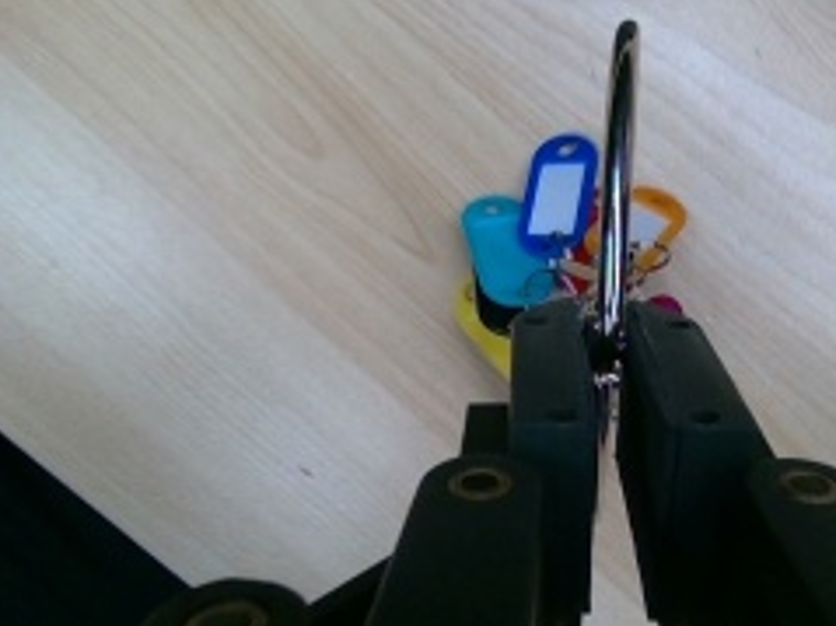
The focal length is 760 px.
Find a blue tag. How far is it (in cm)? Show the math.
Location: (568, 155)
Edge pixels: (547, 257), (572, 133)
Size in the image = √((572 − 547)² + (257 − 133)²) = 126 px
Physical size ≈ 4.2 cm
Depth = focal length × physical size / size in the image = 760 × 4.2 / 126 = 25.3 cm
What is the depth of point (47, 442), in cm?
24.4
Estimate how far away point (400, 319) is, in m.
0.250
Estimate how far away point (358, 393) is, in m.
0.250
